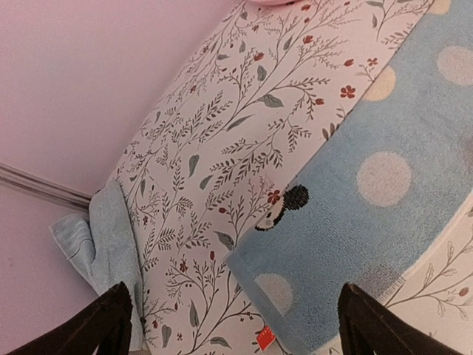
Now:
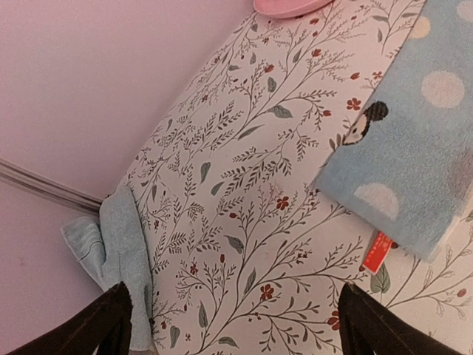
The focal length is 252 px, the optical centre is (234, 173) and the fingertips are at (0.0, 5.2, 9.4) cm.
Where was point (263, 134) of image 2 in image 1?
[253, 125]
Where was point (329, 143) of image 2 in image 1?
[322, 132]
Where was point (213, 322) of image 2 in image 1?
[204, 322]
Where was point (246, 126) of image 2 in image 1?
[235, 116]
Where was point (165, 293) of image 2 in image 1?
[156, 292]
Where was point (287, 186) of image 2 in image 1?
[279, 178]
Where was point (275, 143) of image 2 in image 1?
[265, 133]
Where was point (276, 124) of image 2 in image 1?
[266, 114]
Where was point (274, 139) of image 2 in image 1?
[264, 129]
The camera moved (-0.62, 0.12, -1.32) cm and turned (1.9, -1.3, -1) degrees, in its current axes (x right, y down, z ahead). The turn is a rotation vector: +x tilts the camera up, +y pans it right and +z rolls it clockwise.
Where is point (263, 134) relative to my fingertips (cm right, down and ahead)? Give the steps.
In image 1: (253, 125)
Lens distortion: small
Without the rotation = (253, 125) rotated by (-1.9, 1.3, 1) degrees = (259, 134)
Parallax in x = 259 - 263 = -4 px, too small to triangulate
Depth by eye ≈ 30.1 cm
Right of the camera = (x - centre x) · depth / focal length = (263 - 234) · 30.1 / 252 = 3.5 cm
Down from the camera = (y - centre y) · depth / focal length = (134 - 173) · 30.1 / 252 = -4.7 cm
From the fingertips = (right, down, depth) - fingertips = (3.5, -4.7, 30.1) - (0.0, 5.2, 9.4) = (3.5, -9.9, 20.7) cm
If I closed now, would that point be between the fingertips? no
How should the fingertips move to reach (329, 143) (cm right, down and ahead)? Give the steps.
In image 1: (322, 132)
Lens distortion: small
Without the rotation = (322, 132) rotated by (-1.9, 1.3, 1) degrees = (329, 142)
Parallax in y = 142 - 143 = -1 px, too small to triangulate
Depth by eye ≈ 24.1 cm
Right of the camera ≈ 9.6 cm
Down from the camera ≈ -3.1 cm
From the fingertips = (right, down, depth) - fingertips = (9.6, -3.1, 24.1) - (0.0, 5.2, 9.4) = (9.6, -8.3, 14.7) cm
If I closed now, would that point be between the fingertips? no
